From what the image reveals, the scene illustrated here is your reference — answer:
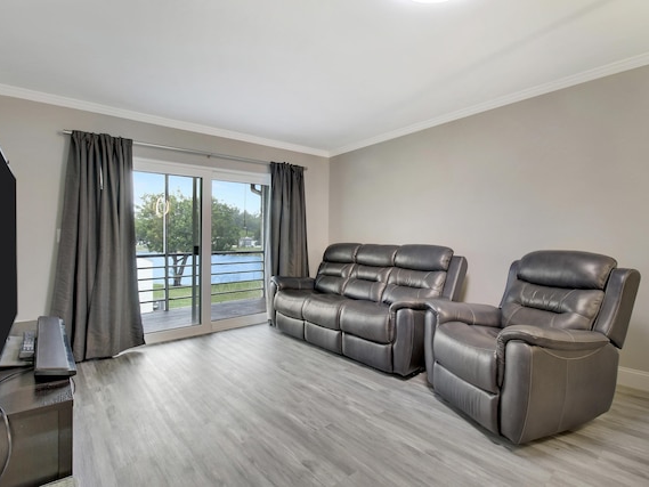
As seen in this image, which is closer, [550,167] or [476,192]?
[550,167]

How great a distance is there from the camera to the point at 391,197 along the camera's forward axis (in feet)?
13.8

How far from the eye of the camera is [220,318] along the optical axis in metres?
4.27

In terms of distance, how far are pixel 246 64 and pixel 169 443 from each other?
2585mm

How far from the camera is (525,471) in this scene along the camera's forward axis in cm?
162

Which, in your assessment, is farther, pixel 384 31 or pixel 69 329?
pixel 69 329

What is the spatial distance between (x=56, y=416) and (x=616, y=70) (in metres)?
3.91

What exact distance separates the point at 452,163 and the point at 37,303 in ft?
13.9

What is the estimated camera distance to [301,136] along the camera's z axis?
4.36 meters

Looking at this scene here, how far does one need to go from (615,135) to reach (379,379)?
2700 millimetres

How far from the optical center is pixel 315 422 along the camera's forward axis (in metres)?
2.11

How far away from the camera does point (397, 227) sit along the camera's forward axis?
4.14 metres

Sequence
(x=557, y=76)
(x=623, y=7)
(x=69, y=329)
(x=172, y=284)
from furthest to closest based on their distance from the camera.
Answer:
(x=172, y=284) → (x=69, y=329) → (x=557, y=76) → (x=623, y=7)

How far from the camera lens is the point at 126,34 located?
7.22ft

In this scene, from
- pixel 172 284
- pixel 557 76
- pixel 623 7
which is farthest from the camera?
pixel 172 284

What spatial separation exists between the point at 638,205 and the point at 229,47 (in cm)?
320

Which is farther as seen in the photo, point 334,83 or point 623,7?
point 334,83

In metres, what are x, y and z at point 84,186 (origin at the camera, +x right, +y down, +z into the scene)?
(-2.24, -0.54, 3.21)

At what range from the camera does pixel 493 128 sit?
10.4 ft

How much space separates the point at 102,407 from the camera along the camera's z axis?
7.65ft

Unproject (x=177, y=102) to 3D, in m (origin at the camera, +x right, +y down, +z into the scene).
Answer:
(-1.41, -1.37, 3.26)

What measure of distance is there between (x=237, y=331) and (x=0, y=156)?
3.02 m

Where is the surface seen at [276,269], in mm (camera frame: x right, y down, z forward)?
(-638, 354, 4506)
